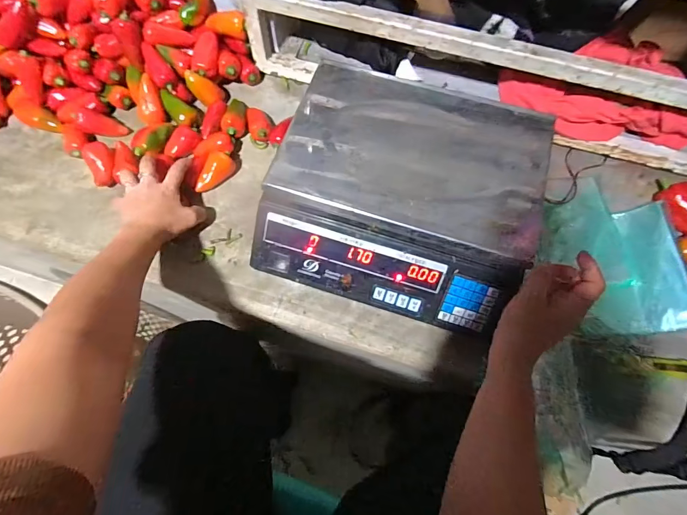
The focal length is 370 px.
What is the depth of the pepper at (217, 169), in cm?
56.4
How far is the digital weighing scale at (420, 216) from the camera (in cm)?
50.7
